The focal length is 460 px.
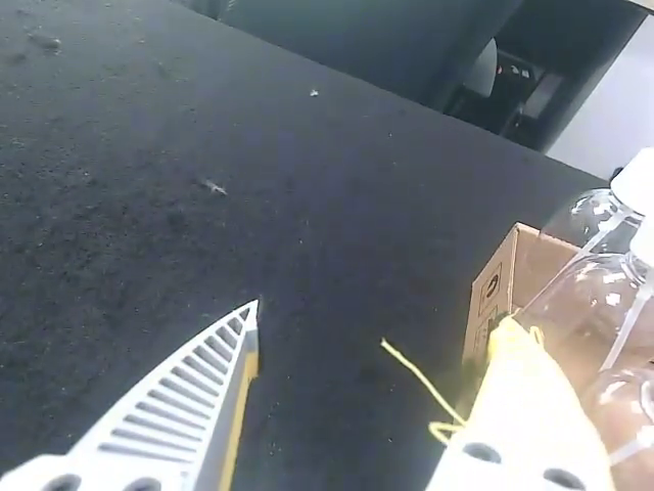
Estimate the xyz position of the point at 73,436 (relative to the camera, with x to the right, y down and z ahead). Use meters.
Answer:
(-0.090, 0.073, 0.174)

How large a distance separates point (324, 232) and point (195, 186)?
82mm

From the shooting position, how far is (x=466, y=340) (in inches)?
9.84

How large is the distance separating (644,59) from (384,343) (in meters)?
1.74

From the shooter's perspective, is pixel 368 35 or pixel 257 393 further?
pixel 368 35

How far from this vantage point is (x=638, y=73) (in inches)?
59.63

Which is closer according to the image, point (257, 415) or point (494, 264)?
point (257, 415)

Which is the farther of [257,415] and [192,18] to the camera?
[192,18]

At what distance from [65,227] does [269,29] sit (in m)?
0.50

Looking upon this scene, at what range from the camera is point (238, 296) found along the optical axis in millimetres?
233

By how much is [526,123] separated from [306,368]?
1.73m

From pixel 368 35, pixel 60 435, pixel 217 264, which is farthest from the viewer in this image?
pixel 368 35

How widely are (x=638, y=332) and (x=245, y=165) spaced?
22.6 cm

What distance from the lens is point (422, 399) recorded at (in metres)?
0.22

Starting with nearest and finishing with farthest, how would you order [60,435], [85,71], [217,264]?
[60,435]
[217,264]
[85,71]

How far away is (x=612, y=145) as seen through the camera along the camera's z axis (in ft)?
5.35

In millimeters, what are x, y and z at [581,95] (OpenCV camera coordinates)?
(888, -478, 1544)

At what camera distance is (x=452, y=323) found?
25.6cm

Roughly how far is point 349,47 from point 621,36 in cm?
121.9

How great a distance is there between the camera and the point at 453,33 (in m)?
0.57

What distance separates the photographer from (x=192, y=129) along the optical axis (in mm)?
313

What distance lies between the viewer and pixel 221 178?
0.945 ft

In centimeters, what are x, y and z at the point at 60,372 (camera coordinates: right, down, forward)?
(-10.2, 5.4, 18.8)
